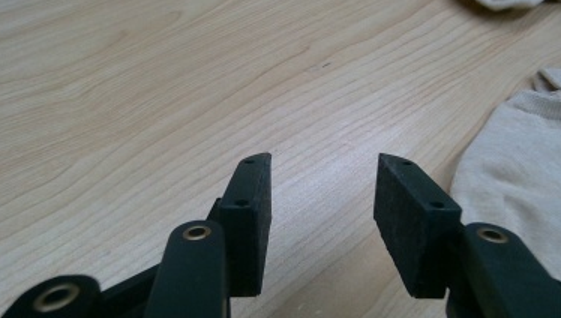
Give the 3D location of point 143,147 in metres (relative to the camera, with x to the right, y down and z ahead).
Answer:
(-0.073, -0.006, 0.176)

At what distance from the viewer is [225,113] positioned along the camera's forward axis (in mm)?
189

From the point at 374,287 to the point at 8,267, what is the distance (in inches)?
6.06

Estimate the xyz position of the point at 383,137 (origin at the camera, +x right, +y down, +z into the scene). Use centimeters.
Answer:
(5.6, -1.2, 17.6)

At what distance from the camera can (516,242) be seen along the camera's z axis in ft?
0.208

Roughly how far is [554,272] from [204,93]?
0.193 meters

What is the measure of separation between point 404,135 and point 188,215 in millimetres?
120

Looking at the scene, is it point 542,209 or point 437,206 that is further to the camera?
point 542,209

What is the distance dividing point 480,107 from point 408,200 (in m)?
0.144

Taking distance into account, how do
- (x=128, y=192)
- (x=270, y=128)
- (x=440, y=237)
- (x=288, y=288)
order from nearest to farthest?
(x=440, y=237)
(x=288, y=288)
(x=128, y=192)
(x=270, y=128)

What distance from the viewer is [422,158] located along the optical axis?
167 mm

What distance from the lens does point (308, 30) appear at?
0.232 metres

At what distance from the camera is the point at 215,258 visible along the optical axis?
6.2 centimetres

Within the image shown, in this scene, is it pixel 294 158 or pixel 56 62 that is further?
pixel 56 62

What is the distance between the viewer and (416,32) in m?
0.229

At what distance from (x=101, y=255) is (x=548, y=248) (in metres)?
0.193

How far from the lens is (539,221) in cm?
14.2

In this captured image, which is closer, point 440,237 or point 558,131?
point 440,237

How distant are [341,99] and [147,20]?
0.520ft

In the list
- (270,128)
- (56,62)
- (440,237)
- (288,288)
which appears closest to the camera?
(440,237)

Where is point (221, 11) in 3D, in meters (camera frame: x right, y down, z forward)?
(-0.045, -0.112, 0.249)

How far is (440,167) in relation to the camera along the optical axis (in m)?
0.164

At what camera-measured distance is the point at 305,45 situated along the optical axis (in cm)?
22.3
